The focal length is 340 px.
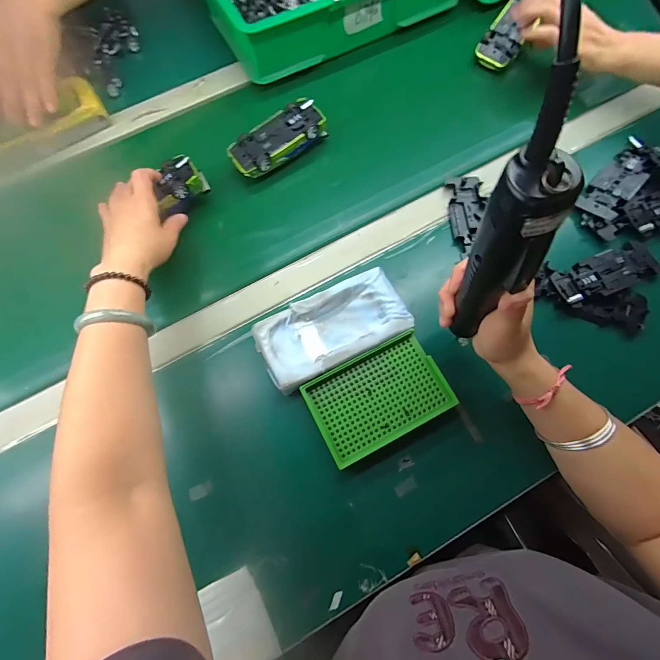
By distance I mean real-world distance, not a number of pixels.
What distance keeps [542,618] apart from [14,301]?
91.7cm

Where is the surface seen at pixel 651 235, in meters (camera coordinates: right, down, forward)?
(0.383, -0.112, 0.405)

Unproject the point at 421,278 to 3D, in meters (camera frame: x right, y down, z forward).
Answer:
(0.109, -0.062, 0.404)

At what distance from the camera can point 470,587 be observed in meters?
0.23

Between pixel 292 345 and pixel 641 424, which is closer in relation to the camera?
pixel 292 345

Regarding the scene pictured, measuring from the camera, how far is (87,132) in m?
0.47

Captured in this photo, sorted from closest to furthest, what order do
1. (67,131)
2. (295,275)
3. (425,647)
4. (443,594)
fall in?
(425,647), (443,594), (295,275), (67,131)

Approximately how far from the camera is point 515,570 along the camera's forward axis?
0.765 feet

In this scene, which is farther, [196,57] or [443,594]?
[196,57]

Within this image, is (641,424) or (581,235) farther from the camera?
(641,424)

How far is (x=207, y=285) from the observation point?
1.504 feet

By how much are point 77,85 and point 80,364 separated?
0.44 meters

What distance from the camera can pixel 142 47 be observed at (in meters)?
0.55

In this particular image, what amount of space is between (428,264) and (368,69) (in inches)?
14.08

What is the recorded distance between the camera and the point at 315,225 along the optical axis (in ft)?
1.51

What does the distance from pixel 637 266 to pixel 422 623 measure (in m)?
0.43

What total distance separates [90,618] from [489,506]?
1.105 ft

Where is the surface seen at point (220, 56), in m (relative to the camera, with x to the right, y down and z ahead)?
(-0.190, -0.476, 0.592)

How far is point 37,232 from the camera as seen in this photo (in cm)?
69.2

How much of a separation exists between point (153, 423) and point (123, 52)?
585 millimetres

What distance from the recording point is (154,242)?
36.6 cm

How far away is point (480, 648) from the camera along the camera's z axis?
203mm

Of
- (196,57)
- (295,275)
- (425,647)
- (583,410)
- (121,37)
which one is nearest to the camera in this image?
(425,647)
